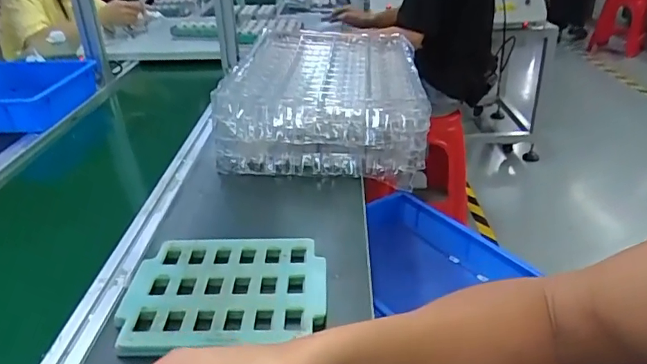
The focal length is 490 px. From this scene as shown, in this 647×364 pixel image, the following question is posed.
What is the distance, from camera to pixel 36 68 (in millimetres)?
1251

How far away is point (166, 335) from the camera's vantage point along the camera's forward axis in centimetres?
50.8

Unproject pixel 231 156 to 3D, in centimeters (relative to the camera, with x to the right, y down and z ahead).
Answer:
(-15.5, -4.4, 83.8)

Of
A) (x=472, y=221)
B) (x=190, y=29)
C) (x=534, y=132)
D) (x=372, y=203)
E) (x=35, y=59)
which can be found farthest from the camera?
(x=534, y=132)

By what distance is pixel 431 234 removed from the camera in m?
1.087

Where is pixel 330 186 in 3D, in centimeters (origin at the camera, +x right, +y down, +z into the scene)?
(1.1, 0.7, 81.1)

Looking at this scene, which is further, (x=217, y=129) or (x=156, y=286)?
(x=217, y=129)

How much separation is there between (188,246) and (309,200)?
0.769 ft

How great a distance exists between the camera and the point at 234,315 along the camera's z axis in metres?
0.543

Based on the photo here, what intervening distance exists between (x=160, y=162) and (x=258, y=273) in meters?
1.044

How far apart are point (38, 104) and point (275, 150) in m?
0.532

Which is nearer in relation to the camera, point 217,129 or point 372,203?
point 217,129

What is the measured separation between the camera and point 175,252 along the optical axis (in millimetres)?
642

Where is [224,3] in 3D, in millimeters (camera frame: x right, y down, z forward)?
(-249, -449, 1247)

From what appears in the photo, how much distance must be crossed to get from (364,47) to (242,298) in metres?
0.780

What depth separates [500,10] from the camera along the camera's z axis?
5.957ft

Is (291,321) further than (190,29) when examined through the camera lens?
No

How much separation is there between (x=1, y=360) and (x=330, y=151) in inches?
29.56

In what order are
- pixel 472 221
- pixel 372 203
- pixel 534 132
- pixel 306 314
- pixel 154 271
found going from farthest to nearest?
pixel 534 132 > pixel 472 221 > pixel 372 203 > pixel 154 271 > pixel 306 314

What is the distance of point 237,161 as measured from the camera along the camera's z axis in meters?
0.841

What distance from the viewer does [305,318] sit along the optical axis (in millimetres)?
539

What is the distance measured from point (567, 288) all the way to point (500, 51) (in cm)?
155.7

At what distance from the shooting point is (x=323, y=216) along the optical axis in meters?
0.803
